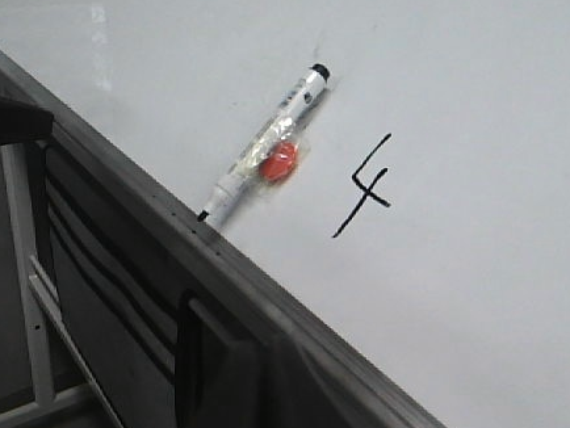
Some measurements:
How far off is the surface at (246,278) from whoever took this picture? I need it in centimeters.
38.9 centimeters
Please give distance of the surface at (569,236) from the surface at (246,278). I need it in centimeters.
18.0 centimeters
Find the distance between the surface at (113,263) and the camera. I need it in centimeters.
66.8 centimeters
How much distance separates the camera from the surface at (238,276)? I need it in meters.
0.393 meters
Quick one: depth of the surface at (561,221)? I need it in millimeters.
307 millimeters
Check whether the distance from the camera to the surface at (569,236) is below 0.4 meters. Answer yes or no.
Yes
